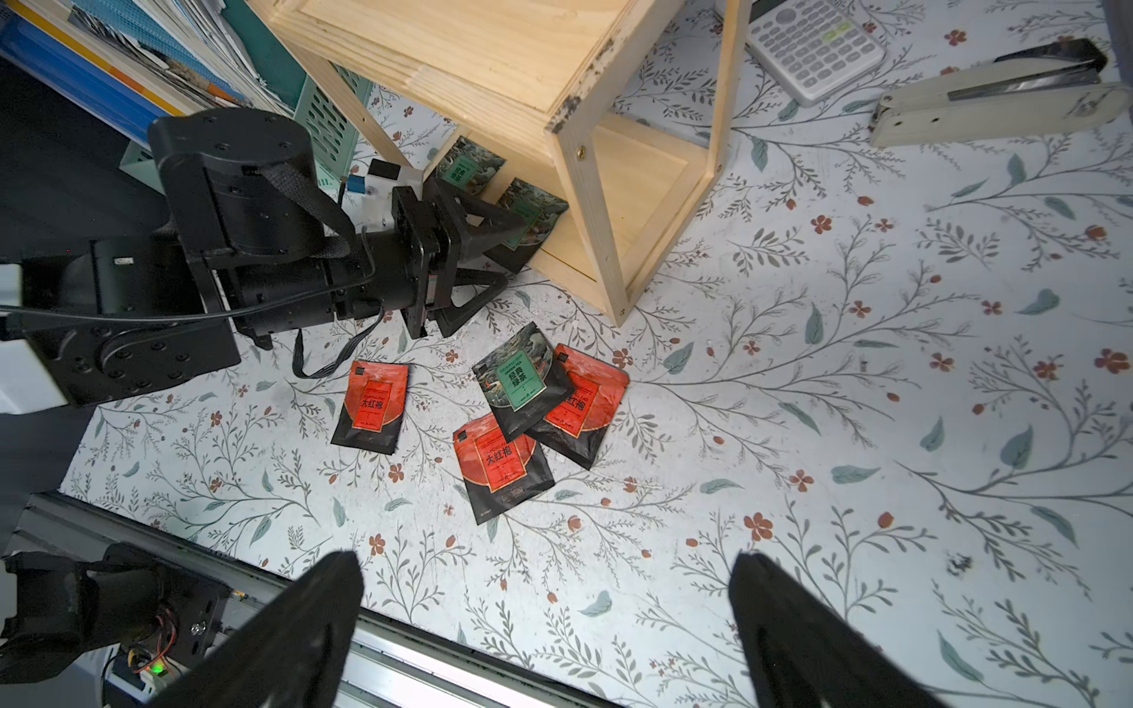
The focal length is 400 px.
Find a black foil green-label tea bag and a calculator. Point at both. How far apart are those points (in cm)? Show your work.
Black foil green-label tea bag: at (521, 377), depth ≈ 39.2 cm
Calculator: at (812, 48), depth ≈ 39.5 cm
Gap in the image plane ≈ 42.2 cm
Depth gap = 39.5 - 39.2 = 0.3 cm
Distance = √(gap in the image plane² + depth gap²) = √(42.2² + 0.3²) = 42.2 cm
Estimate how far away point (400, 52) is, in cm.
24.8
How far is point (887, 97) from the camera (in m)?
0.348
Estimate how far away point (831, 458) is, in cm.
30.1
